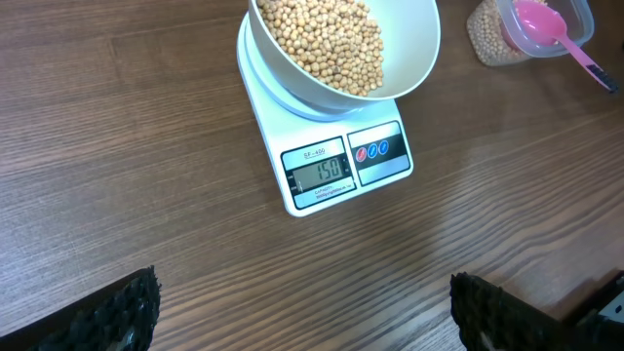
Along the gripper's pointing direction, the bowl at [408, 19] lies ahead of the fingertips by 262mm.
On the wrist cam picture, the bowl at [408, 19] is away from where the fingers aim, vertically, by 75mm up.
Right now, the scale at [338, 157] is 222mm from the gripper tips.
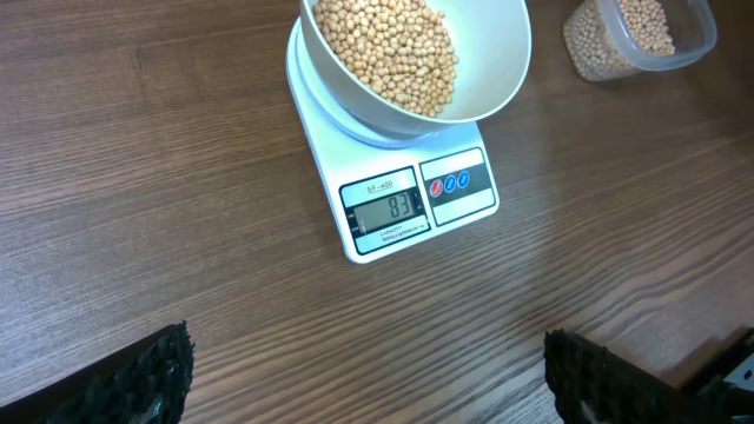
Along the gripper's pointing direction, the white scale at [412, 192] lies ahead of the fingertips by 215mm.
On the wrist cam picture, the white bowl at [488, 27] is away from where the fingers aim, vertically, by 72mm up.
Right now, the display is 209mm from the gripper tips.
